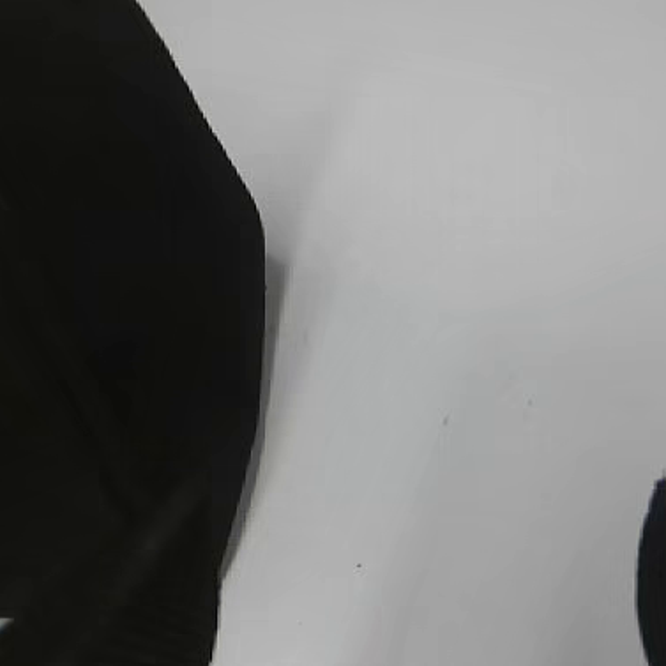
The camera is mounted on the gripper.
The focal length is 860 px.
Which side would I find the black mass at column 50, row 248 on relative to my fingers, left or right? Use a full sentence.
To grasp the black mass at column 50, row 248, the jaws have to slide left.

Find the distance between the black mass at column 50, row 248 and the camera. Report lengths in millimetres. Use a full sentence.
Looking through the camera, the black mass at column 50, row 248 is about 186 mm away.

Up-down offset from the TCP line to the black mass at column 50, row 248, per the wrist camera (millimetres)? Use a full sentence.
In the gripper's frame, the black mass at column 50, row 248 sits relative to its pointing line, up or down, at 21 mm up.

